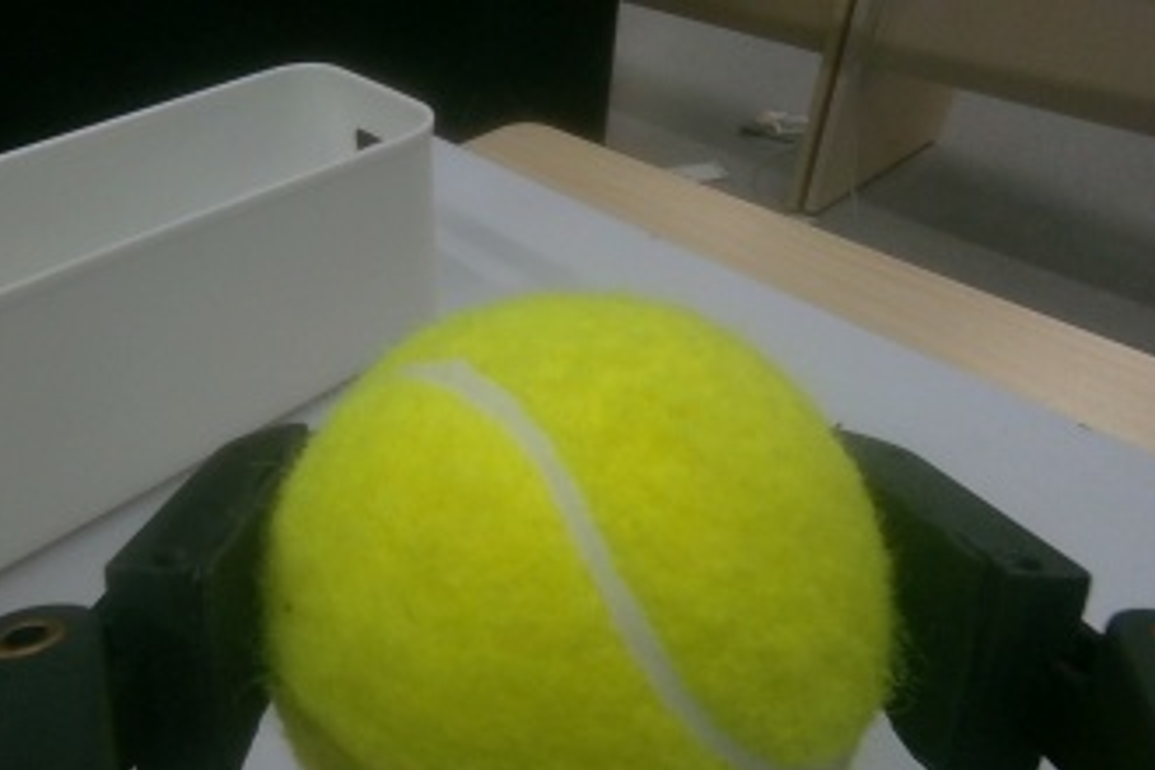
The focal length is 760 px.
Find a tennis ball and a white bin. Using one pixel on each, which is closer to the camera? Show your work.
Tennis ball: at (544, 540), depth ≈ 5.5 cm
White bin: at (64, 309), depth ≈ 21.6 cm
Compare the depths: 5.5 < 21.6
Answer: tennis ball
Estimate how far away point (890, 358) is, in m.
0.311
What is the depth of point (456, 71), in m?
1.420
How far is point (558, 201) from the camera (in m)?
0.417
